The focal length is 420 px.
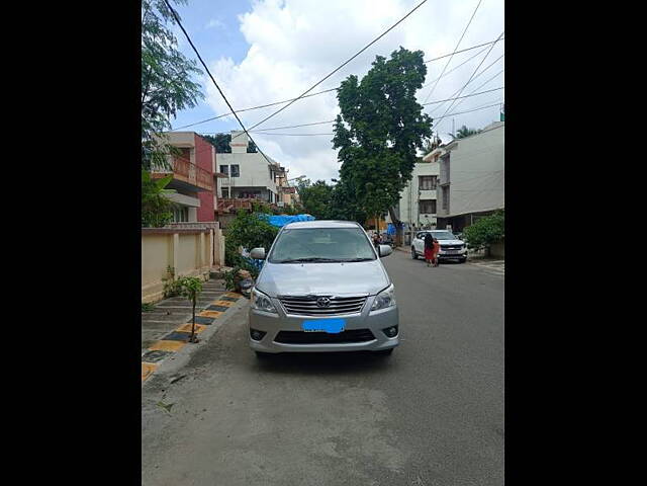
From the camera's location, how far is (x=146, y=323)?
7.06 m

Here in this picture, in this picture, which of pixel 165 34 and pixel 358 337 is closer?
pixel 358 337

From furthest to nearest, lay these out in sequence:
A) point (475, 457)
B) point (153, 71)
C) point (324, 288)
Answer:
point (153, 71) > point (324, 288) > point (475, 457)

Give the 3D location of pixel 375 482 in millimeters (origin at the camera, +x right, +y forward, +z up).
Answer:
(318, 2549, -1461)

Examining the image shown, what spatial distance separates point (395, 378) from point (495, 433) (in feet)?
4.39

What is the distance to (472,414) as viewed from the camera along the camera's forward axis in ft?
11.4

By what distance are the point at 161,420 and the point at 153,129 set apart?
684cm

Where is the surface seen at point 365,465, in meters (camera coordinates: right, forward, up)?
(0.28, 2.74, -1.46)

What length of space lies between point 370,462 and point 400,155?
31.4m

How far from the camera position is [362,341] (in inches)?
175

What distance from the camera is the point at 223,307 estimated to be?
8.72 meters

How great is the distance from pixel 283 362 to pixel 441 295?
618 cm

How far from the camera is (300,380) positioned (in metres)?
4.32

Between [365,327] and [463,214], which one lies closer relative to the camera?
[365,327]

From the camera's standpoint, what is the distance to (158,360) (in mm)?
5121

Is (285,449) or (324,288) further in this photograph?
(324,288)

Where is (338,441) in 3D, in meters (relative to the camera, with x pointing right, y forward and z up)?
(0.11, 3.05, -1.45)

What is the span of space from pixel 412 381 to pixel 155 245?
274 inches

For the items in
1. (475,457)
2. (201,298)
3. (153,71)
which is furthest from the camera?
(201,298)

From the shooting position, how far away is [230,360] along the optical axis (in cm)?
511

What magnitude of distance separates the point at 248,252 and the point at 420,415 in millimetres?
8571

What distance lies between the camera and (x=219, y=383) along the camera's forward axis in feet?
14.3

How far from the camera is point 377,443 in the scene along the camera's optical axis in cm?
302
